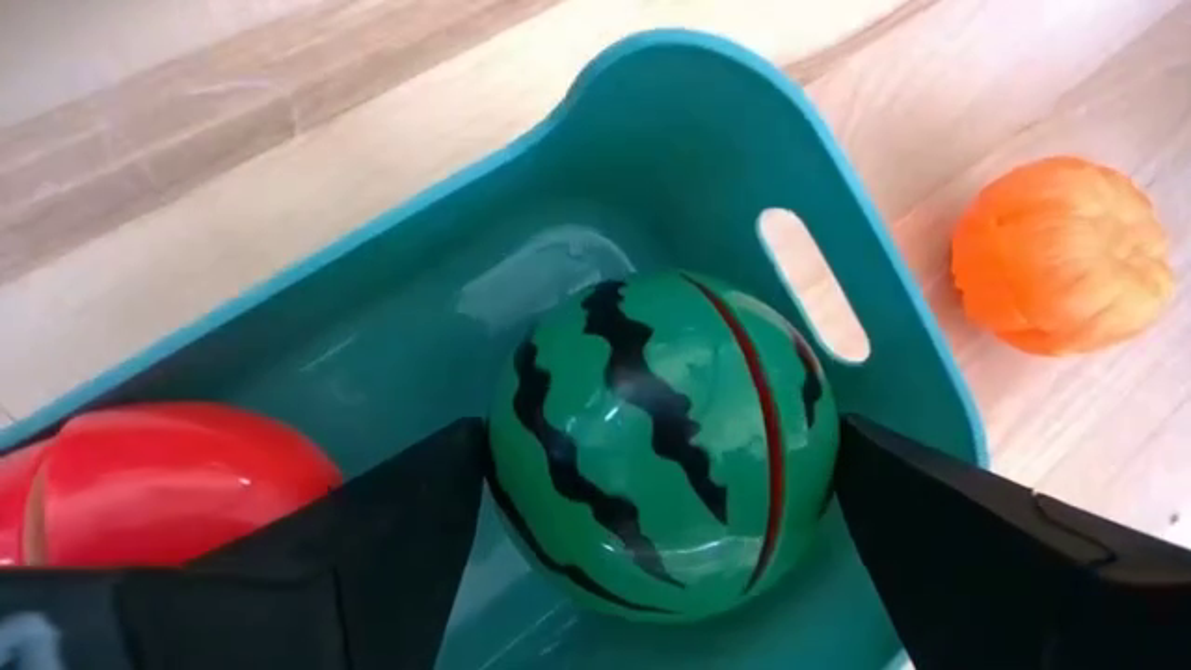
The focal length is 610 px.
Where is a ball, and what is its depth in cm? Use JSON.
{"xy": [1061, 267], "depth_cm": 14.1}
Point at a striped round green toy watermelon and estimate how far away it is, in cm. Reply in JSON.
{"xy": [663, 427], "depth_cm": 8.7}
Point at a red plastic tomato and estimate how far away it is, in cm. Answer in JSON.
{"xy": [168, 475], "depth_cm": 7.2}
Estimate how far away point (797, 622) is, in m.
0.112
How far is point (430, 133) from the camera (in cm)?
13.2
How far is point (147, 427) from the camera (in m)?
0.076
